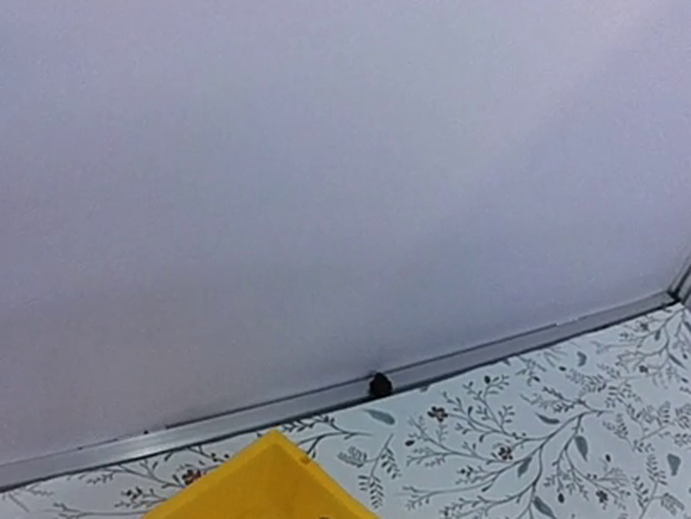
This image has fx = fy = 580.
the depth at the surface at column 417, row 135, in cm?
41.5 centimetres from the camera.
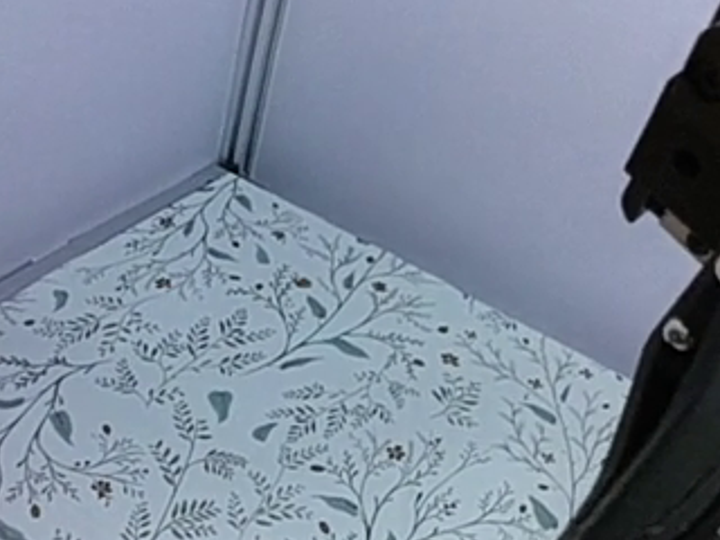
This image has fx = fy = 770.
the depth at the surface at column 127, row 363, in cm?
56.2 centimetres from the camera.
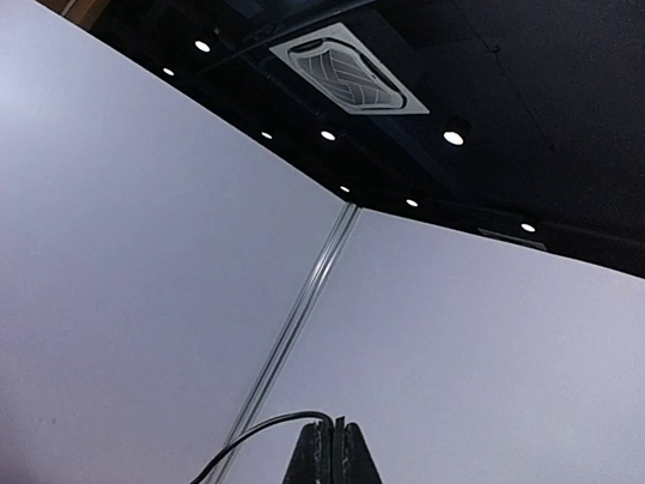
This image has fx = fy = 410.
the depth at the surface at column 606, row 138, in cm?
212.5 centimetres from the camera.
